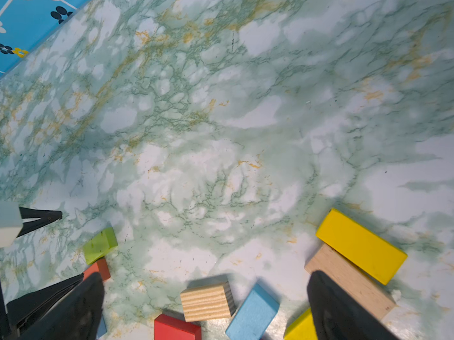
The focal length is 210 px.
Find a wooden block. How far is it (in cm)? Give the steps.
Location: (360, 245)
Opposite edges: (349, 260), (370, 231)
Size in the image = √((370 − 349)² + (260 − 231)²) = 36 px
Real size ≈ 2.7 cm
Distance = focal length × real size ÷ size in the image = 210 × 2.7 ÷ 36 = 15.8 cm
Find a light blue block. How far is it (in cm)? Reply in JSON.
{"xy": [256, 314], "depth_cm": 20.6}
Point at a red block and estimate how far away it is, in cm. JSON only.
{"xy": [176, 334], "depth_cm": 24.1}
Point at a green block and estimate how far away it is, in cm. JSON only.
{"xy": [97, 247], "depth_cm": 31.2}
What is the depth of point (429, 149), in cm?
17.1
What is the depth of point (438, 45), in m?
0.17
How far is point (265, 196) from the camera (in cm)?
22.5
